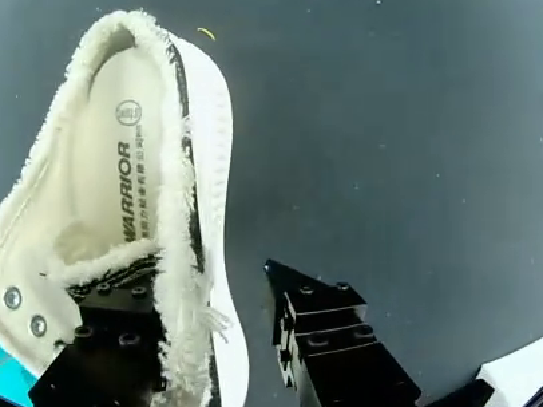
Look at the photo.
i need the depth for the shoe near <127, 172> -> Roughly 104 millimeters from the viewpoint.
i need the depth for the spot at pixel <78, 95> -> Roughly 94 millimeters from the viewpoint.
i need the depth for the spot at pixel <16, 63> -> Roughly 144 millimeters from the viewpoint.
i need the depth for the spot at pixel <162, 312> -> Roughly 71 millimeters from the viewpoint.
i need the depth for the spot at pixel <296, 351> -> Roughly 76 millimeters from the viewpoint.
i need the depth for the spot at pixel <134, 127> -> Roughly 101 millimeters from the viewpoint.
